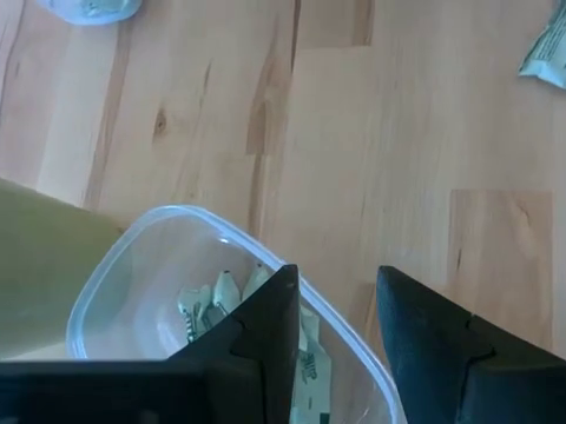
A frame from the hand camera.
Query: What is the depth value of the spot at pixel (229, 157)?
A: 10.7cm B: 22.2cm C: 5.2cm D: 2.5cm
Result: B
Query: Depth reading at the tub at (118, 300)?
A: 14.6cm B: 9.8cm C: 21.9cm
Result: C
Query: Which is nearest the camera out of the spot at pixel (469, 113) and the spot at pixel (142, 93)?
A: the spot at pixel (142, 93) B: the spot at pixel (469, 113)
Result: B
